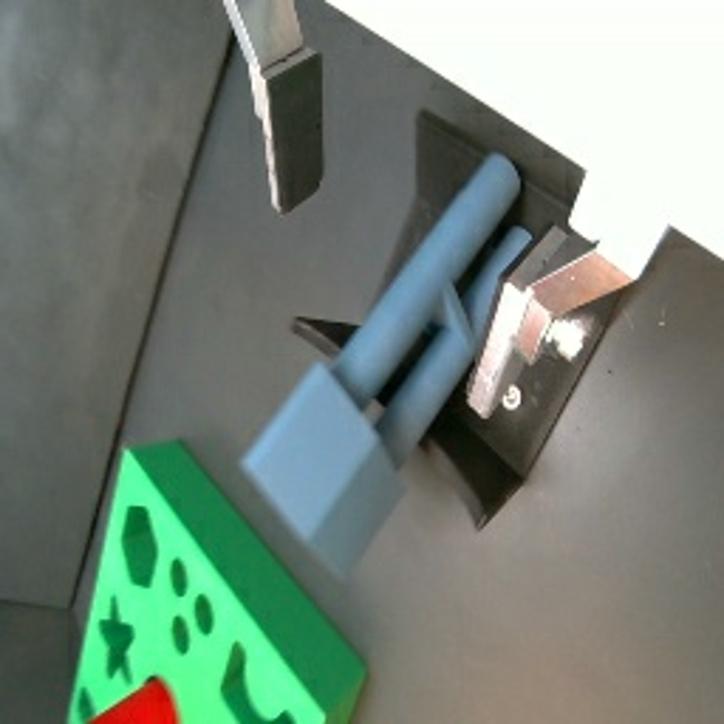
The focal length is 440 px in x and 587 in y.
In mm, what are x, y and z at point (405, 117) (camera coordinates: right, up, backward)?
(33, 118, -279)

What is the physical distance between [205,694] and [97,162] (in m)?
0.326

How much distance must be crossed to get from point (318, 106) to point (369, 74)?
0.166m

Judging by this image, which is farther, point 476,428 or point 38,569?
point 38,569

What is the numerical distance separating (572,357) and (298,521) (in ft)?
0.492

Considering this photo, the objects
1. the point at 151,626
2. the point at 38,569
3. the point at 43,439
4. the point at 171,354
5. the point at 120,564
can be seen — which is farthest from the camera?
the point at 38,569

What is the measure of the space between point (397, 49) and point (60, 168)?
0.935ft

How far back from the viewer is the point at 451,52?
77 millimetres

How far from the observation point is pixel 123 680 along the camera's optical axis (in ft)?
1.200

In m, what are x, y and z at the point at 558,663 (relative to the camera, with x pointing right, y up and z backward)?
(0.108, -0.118, -0.231)

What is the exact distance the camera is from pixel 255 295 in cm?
35.0

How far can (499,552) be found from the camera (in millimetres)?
248

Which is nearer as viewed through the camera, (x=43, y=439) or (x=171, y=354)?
(x=171, y=354)

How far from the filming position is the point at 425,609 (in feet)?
0.893

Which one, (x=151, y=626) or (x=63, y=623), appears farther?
(x=63, y=623)

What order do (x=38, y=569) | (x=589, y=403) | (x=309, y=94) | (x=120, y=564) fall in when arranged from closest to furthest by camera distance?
(x=309, y=94) → (x=589, y=403) → (x=120, y=564) → (x=38, y=569)

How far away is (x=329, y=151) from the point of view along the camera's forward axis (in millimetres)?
311

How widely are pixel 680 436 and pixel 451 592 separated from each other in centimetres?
13.5

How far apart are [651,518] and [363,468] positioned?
14.6 centimetres

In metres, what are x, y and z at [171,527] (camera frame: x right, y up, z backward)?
(-0.137, -0.091, -0.330)

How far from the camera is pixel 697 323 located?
0.199m

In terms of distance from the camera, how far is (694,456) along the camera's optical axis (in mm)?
200

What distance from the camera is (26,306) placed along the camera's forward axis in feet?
1.297
